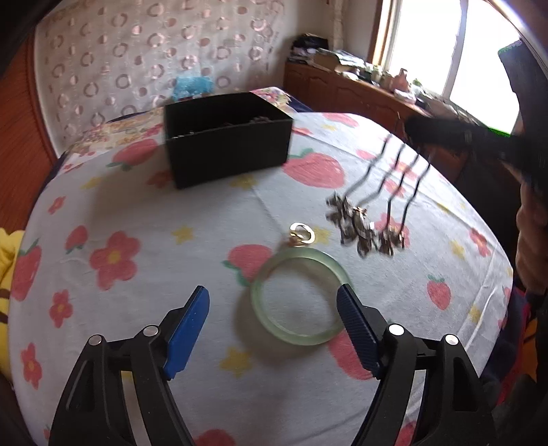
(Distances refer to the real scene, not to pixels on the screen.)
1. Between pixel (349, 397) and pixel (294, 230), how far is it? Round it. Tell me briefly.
From pixel (294, 230) to pixel (349, 397) it is 13 cm.
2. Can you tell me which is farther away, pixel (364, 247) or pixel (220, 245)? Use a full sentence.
From the camera's viewpoint, the farther of pixel (364, 247) and pixel (220, 245) is pixel (220, 245).
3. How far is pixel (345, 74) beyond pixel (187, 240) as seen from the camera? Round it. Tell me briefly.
The range offset of pixel (345, 74) beyond pixel (187, 240) is 109 cm.
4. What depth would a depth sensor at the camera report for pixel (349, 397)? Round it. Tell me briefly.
Pixel (349, 397) lies at roughly 10 cm from the camera.
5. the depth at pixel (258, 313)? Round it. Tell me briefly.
Pixel (258, 313) appears at a camera distance of 13 cm.
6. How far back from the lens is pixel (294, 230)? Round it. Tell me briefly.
The distance from the camera to pixel (294, 230) is 17 cm.
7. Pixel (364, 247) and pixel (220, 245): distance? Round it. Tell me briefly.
From pixel (364, 247) to pixel (220, 245) it is 11 cm.
